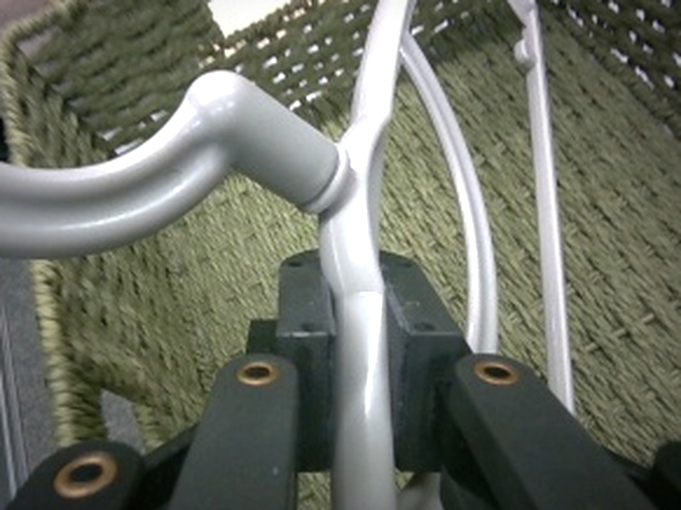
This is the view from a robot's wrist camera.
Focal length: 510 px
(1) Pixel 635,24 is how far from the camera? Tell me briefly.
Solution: 0.236 m.
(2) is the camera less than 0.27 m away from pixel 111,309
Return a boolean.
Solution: True
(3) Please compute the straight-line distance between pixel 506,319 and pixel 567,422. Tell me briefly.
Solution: I get 0.161 m.
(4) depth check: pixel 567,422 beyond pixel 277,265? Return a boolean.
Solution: False
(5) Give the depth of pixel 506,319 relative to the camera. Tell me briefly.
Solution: 0.219 m from the camera.
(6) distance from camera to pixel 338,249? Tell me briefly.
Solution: Looks like 0.092 m.
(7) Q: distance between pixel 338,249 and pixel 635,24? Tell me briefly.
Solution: They're about 0.220 m apart.
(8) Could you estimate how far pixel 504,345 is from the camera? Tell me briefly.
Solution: The camera is 0.216 m from pixel 504,345.
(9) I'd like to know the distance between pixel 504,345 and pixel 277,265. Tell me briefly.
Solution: It comes to 0.109 m.
